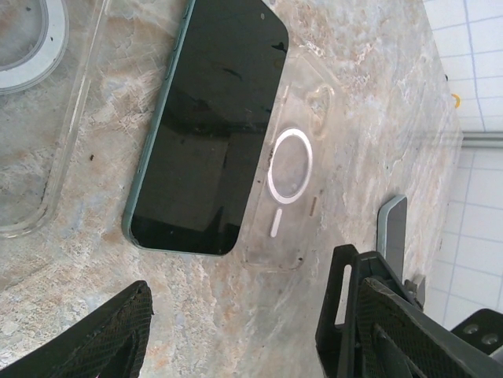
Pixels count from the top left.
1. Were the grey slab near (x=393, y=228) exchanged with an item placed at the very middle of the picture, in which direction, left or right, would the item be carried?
Right.
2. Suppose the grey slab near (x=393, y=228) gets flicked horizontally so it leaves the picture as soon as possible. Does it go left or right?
Right.
